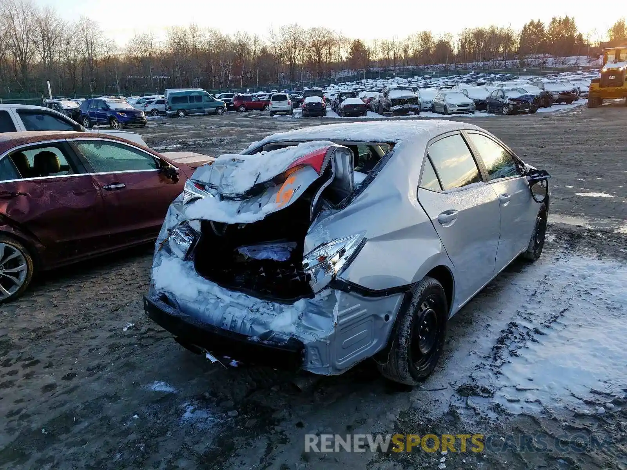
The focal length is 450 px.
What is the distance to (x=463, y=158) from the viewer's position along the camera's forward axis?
3.55 metres

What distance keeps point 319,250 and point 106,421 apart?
1661 mm

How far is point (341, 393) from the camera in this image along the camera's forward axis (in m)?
2.88

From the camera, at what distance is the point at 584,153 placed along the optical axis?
39.5 feet

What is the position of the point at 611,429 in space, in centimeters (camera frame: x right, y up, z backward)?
(165, -108, -248)

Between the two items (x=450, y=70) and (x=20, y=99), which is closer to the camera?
(x=20, y=99)

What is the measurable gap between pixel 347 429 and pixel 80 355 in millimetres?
2167

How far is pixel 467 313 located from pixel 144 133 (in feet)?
78.3

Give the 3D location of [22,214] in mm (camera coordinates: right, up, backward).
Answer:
(-2845, 205, -4371)

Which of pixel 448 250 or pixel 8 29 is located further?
pixel 8 29

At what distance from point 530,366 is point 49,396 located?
3.20m

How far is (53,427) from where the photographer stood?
8.63ft

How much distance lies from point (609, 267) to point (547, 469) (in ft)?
10.3

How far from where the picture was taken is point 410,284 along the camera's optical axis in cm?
259

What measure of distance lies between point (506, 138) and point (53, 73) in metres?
76.6

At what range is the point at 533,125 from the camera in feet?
65.6

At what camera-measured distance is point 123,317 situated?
402 cm

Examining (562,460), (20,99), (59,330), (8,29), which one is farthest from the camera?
(8,29)

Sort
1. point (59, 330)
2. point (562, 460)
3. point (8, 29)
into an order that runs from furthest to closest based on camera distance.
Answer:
point (8, 29)
point (59, 330)
point (562, 460)

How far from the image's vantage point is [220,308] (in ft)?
8.76

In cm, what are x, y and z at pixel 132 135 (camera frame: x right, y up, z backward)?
(-411, 227, -1018)

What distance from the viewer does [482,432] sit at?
8.16 ft

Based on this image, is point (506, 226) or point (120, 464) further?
point (506, 226)
